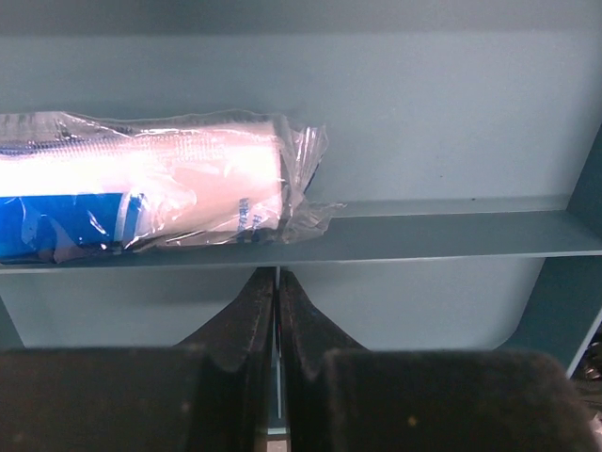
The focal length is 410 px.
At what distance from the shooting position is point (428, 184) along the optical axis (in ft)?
0.43

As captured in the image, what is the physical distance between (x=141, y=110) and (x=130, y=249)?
0.127ft

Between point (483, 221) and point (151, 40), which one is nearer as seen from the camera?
point (151, 40)

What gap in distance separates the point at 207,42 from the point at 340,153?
48mm

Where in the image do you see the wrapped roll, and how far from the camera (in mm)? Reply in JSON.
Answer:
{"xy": [106, 193], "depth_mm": 96}

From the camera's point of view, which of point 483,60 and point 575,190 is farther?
point 575,190

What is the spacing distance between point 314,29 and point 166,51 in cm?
3.9

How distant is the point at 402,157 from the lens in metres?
0.13

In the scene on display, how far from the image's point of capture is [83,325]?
0.498ft

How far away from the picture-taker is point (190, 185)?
0.10m

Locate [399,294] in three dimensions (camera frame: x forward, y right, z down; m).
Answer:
(0.156, 0.037, 0.026)

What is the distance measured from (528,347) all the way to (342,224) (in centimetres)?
9.9

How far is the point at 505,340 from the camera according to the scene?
17.6 centimetres

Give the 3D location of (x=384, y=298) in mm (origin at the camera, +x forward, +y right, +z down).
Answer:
(157, 32, 27)

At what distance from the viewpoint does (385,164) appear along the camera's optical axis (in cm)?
12.7

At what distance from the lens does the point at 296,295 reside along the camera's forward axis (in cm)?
11.2

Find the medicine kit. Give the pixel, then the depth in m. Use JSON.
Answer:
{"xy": [454, 114], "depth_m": 0.121}

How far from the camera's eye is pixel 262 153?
10.1cm
